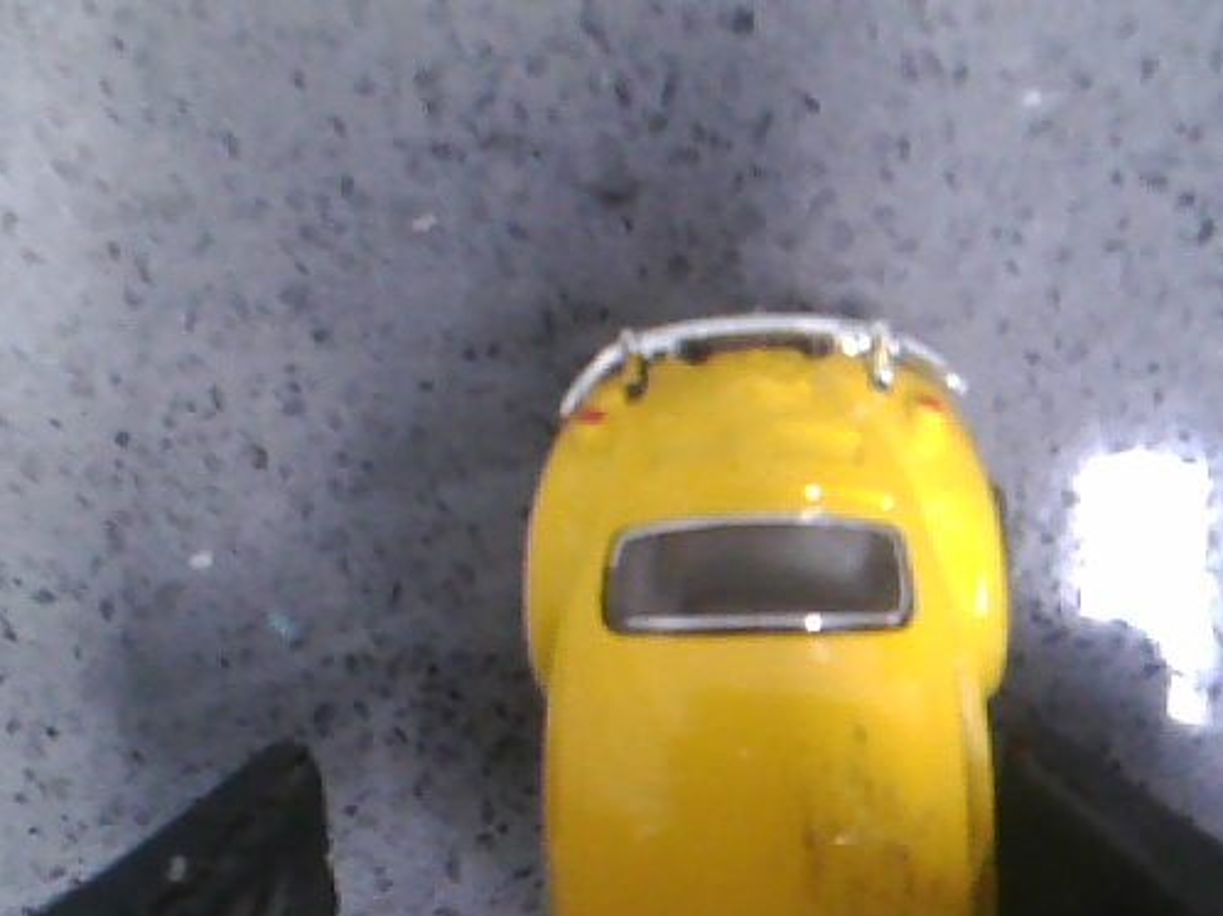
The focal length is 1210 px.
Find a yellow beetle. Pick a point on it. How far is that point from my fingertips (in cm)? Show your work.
Where the fingertips would meet: pixel (645, 884), depth ≈ 11.6 cm
Yellow beetle: pixel (764, 588), depth ≈ 8.9 cm
Forward = object depth − fingertip depth = 8.9 − 11.6 = -2.7 cm
Right of the fingertips ≈ 0.9 cm
Down from the fingertips ≈ -3.0 cm
Straight-line distance = √(forward² + right² + down²) = √((-2.7)² + 0.9² + (-3.0)²) = 4.1 cm
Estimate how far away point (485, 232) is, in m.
0.128
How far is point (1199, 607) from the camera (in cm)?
12.0
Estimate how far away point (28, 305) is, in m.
0.138
